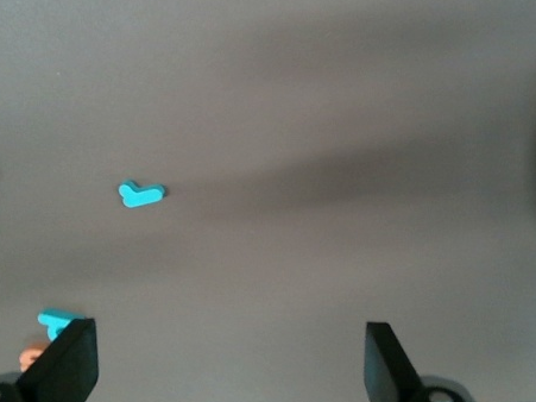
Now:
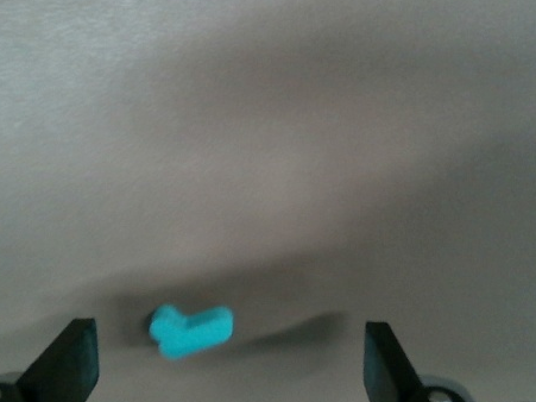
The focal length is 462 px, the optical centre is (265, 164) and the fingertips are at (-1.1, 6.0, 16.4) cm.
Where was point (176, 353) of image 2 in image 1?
[132, 204]
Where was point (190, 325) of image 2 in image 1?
[140, 191]
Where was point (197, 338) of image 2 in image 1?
[144, 198]
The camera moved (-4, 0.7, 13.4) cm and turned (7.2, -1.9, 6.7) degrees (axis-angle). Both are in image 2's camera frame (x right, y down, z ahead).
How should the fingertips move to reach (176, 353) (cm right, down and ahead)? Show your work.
Match in image 1: (132, 204)
Lens distortion: small
With the camera's turn undone = (132, 204) rotated by (-7.2, 1.9, -6.7) degrees = (155, 277)
Disparity in y = 277 - 353 = -76 px
Pixels from centre = 277 - 164 = 113 px
Depth = (focal length * move down - pixels from centre * move ahead) / disparity = (462 * 0.7 - 113 * 13.4) / (-76) = (323.4 - 1514.2) / (-76) = -1190.8 / (-76) = 15.7 cm
Right of the camera = (x - centre x) * depth / focal length = (176 - 265) * 15.7 / 462 = -3.0 cm
Down from the camera = (y - centre y) * depth / focal length = (353 - 164) * 15.7 / 462 = 6.4 cm
Offset = (right, down, depth) - fingertips = (-3.0, 6.4, 15.7) - (-1.1, 6.0, 16.4) = (-1.9, 0.4, -0.7) cm
If I closed now, would that point be between the fingertips? yes
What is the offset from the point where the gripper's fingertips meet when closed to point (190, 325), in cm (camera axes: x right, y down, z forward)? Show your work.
Match in image 1: (140, 191)
Lens distortion: small
With the camera's turn undone = (140, 191) rotated by (-7.2, 1.9, -6.7) degrees = (162, 263)
Disparity in y = 263 - 325 = -62 px
Pixels from centre = 263 - 164 = 99 px
Depth = (focal length * move down - pixels from centre * move ahead) / disparity = (462 * 0.7 - 99 * 13.4) / (-62) = (323.4 - 1326.6) / (-62) = -1003.2 / (-62) = 16.2 cm
Right of the camera = (x - centre x) * depth / focal length = (190 - 265) * 16.2 / 462 = -2.6 cm
Down from the camera = (y - centre y) * depth / focal length = (325 - 164) * 16.2 / 462 = 5.6 cm
Offset = (right, down, depth) - fingertips = (-2.6, 5.6, 16.2) - (-1.1, 6.0, 16.4) = (-1.5, -0.4, -0.2) cm
If I closed now, would that point be between the fingertips? yes
